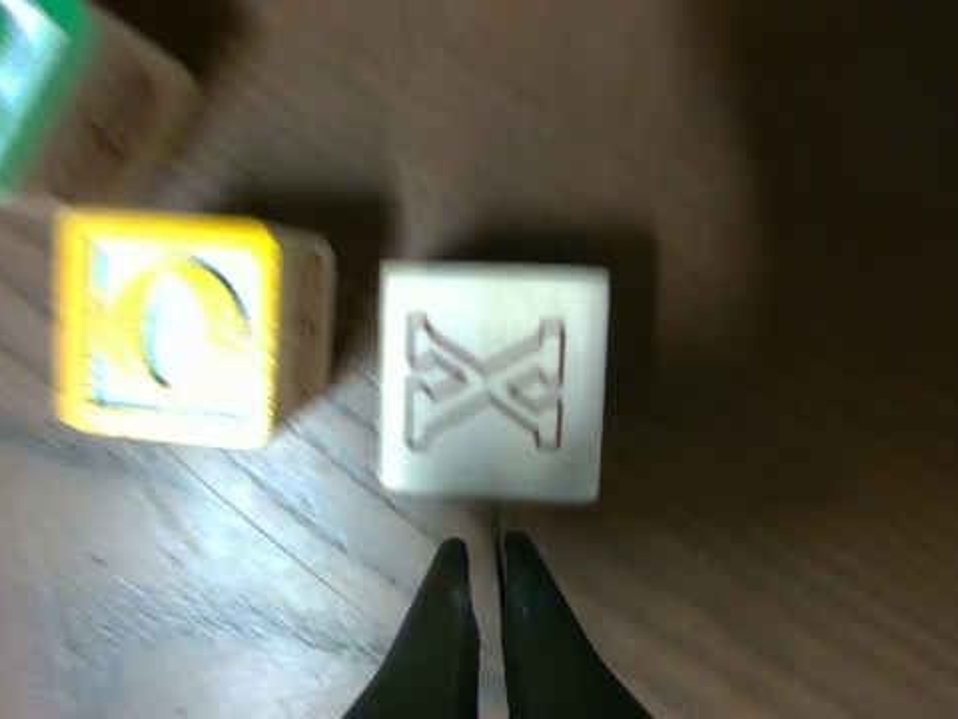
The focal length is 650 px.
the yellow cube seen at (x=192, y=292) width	4 centimeters
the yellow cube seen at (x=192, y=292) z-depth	8 centimeters
